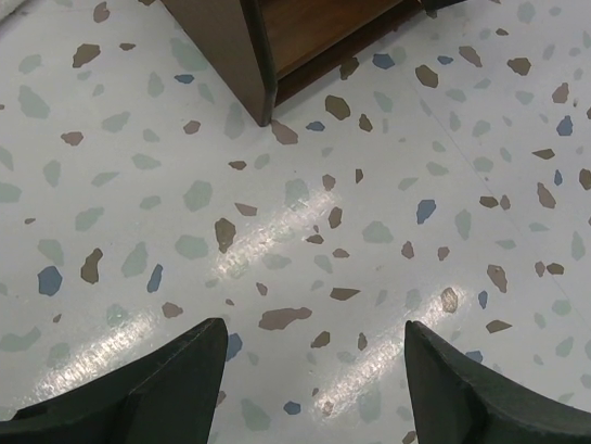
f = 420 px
Input: how much do we shift the wrist sideways to center the fingers on the dark wooden organiser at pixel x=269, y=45
Output: 24mm left
Input: Would the gripper still be short of the dark wooden organiser after advancing 230mm in the direction it points?
Output: no
